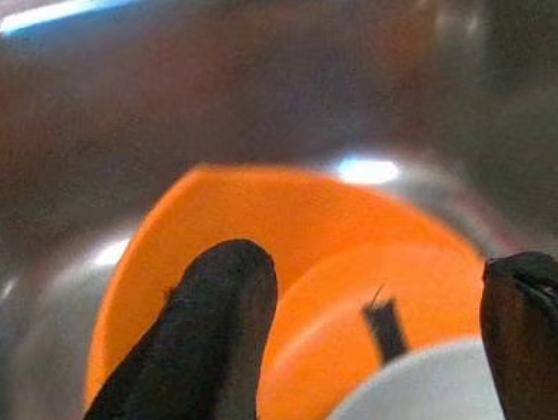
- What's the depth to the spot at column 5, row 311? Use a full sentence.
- The distance from the camera to the spot at column 5, row 311 comes out to 28.9 cm.
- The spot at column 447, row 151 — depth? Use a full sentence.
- The estimated depth of the spot at column 447, row 151 from the camera is 35.7 cm.
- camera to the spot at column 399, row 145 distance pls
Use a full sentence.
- Measured from the camera, the spot at column 399, row 145 is 36.2 cm away.
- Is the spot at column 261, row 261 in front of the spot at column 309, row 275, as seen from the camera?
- yes
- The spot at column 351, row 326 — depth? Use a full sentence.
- Along the camera's viewing axis, the spot at column 351, row 326 is 27.2 cm out.
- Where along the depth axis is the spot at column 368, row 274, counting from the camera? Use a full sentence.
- In camera coordinates, the spot at column 368, row 274 has a depth of 28.5 cm.
